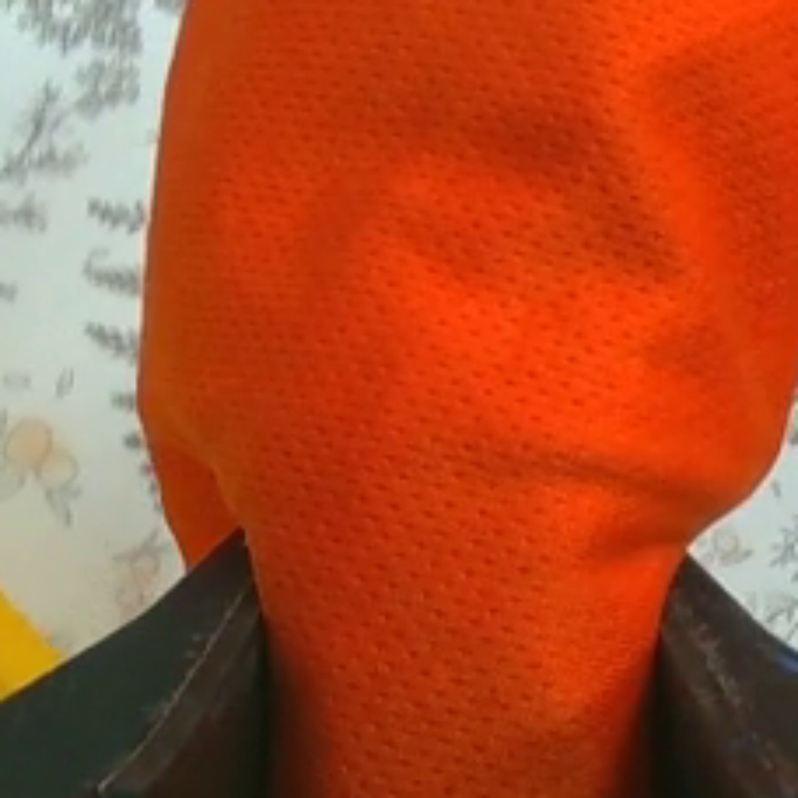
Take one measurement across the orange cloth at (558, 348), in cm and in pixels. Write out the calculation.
Real span ≈ 5.6 cm
Edge pixels: (151, 250), (787, 404)
Apparent span = √((787 - 151)² + (404 - 250)²) = 654 px
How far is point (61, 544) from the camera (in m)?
0.346
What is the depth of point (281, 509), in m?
0.108
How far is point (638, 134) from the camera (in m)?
0.103
